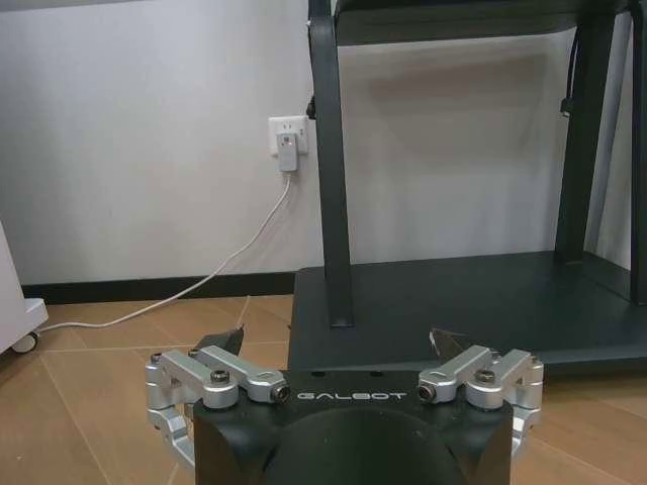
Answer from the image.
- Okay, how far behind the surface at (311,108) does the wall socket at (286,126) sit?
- 0.170 meters
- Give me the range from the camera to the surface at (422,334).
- 0.631 meters
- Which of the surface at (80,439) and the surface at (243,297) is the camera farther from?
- the surface at (243,297)
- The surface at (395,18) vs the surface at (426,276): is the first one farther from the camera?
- no
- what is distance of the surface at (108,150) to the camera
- 0.929 meters
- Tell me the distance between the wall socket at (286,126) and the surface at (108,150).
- 0.426 meters
